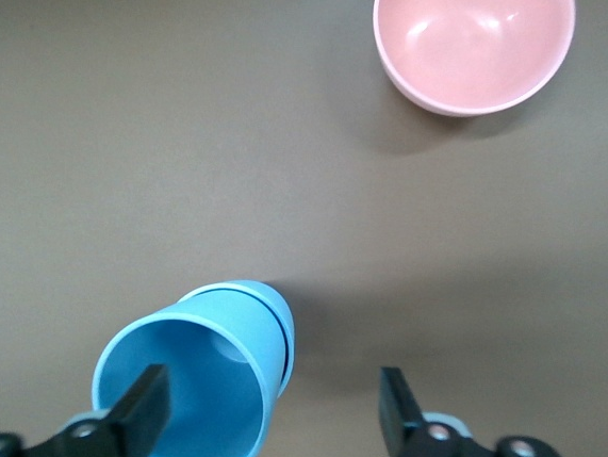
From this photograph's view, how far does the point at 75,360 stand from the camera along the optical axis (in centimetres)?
34.7

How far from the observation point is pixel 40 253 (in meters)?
0.351

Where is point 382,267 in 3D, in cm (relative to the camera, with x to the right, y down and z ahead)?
(6.4, 3.2, 33.6)

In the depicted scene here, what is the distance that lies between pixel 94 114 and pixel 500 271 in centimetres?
36.5

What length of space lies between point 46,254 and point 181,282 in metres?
0.121

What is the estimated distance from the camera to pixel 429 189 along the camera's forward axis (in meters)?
0.336

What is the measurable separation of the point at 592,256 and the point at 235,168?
29.9 centimetres

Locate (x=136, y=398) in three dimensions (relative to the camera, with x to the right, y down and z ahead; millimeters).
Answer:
(-51, 52, 126)

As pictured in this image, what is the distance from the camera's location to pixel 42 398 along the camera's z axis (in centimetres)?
34.8

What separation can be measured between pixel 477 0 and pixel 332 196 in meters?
0.191

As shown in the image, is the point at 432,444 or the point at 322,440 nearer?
the point at 432,444

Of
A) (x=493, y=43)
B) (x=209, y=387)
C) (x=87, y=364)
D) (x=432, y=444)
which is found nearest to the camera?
(x=432, y=444)

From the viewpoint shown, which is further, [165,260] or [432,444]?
[165,260]

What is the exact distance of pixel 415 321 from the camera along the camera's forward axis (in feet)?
1.095

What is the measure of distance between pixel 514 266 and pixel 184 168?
28.3cm

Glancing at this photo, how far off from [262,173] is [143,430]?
0.242 m

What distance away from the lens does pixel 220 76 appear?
347mm

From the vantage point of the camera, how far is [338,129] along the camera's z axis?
0.341m

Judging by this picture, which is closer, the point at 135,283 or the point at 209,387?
the point at 209,387

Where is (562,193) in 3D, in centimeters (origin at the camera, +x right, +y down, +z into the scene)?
(21.0, -2.9, 33.1)

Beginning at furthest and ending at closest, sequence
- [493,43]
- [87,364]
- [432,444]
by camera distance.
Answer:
[87,364], [493,43], [432,444]

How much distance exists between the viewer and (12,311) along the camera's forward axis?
35.1 cm

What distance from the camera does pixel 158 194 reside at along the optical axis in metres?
0.347
